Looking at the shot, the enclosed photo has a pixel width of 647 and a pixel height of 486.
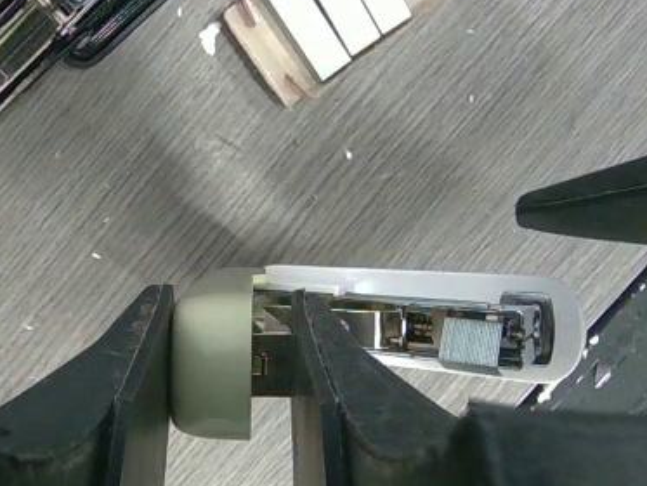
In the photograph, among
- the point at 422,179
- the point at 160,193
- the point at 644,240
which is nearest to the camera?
the point at 644,240

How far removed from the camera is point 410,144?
0.820 feet

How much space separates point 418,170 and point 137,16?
11.3cm

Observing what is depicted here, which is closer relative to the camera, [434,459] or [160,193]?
[434,459]

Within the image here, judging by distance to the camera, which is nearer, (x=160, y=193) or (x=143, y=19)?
(x=143, y=19)

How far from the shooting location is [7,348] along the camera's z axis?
225 mm

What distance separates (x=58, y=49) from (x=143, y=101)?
1.51 inches

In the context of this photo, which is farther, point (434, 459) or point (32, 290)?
point (32, 290)

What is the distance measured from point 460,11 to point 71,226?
0.154m

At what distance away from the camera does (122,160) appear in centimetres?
22.1

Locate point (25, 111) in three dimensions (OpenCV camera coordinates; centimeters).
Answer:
(-9.6, -4.2, 20.8)

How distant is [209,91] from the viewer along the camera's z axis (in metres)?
0.224

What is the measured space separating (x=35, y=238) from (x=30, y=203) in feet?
0.039

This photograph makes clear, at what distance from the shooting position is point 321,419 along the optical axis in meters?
0.080

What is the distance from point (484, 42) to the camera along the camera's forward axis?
0.815 ft

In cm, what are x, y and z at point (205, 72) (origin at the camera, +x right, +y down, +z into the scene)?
(-3.9, -5.7, 22.2)

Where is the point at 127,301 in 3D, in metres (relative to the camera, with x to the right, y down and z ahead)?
(-0.069, 0.020, 0.234)

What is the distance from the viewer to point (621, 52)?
26.5cm

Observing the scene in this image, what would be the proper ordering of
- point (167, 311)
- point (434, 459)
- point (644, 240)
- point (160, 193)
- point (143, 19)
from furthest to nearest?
point (160, 193) → point (143, 19) → point (644, 240) → point (167, 311) → point (434, 459)

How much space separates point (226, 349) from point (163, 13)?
5.23 inches

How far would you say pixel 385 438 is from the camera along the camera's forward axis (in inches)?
2.84

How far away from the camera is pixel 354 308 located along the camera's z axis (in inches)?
7.59

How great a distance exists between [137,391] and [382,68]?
179 mm
